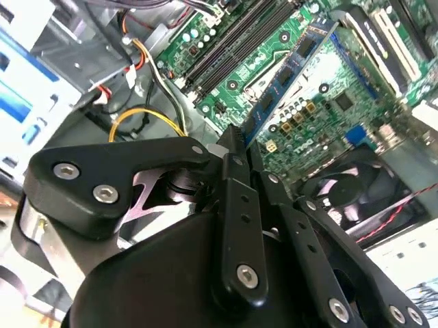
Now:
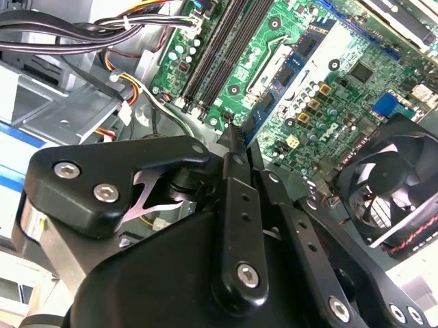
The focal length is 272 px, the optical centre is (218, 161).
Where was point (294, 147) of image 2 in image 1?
[271, 152]
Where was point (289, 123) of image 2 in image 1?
[272, 129]
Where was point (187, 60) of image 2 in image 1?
[199, 45]
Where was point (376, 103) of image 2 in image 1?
[348, 131]
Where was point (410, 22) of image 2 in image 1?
[395, 70]
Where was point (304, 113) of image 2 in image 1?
[288, 123]
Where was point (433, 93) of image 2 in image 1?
[395, 134]
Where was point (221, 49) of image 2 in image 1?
[232, 45]
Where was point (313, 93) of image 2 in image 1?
[300, 108]
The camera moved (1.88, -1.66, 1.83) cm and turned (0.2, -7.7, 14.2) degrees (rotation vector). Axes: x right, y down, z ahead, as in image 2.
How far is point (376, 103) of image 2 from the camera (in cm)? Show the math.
Match in image 1: (348, 131)
Lens distortion: small
With the camera's turn undone = (348, 131) rotated by (-0.2, 7.7, -14.2) degrees = (383, 92)
Parallax in y = 92 − 103 = -11 px
Pixels from centre = 92 − 161 = -69 px
Depth = (focal length × move down − pixels from centre × move ahead) / parallax = (272 × (-1.66) − (-69) × 1.83) / (-11) = (-451.52 − (-126.27)) / (-11) = -325.25 / (-11) = 29.6 cm
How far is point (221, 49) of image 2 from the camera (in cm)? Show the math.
Match in image 1: (232, 45)
Lens distortion: small
With the camera's turn undone = (232, 45) rotated by (-0.2, 7.7, -14.2) degrees = (239, 41)
Parallax in x = 239 − 221 = 18 px
Pixels from centre = 239 − 218 = 21 px
Depth = (focal length × move right − pixels from centre × move ahead) / parallax = (272 × 1.88 − 21 × 1.83) / 18 = (511.36 − 38.43) / 18 = 472.93 / 18 = 26.3 cm
